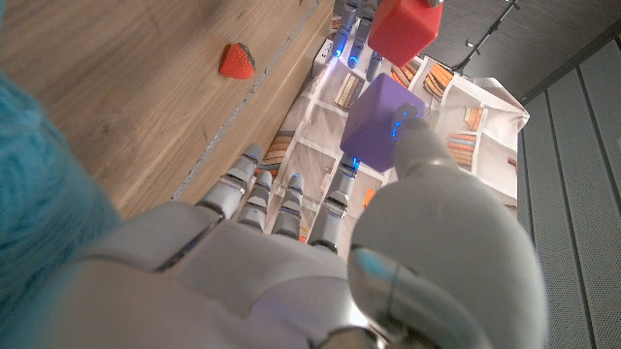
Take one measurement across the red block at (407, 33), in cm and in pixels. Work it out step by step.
Physical span ≈ 5.3 cm
Edges: (369, 33), (438, 33)
Span in the image = 438 − 369 = 69 px
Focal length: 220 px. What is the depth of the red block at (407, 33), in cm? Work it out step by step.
Distance = focal length × physical span ÷ span in the image = 220 × 5.3 ÷ 69 = 16.9 cm
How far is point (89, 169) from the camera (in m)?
0.19
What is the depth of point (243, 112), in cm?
42.2
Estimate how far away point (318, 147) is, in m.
0.68
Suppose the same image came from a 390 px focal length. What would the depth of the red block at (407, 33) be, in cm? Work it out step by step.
Distance = focal length × physical span ÷ span in the image = 390 × 5.3 ÷ 69 = 30.0 cm
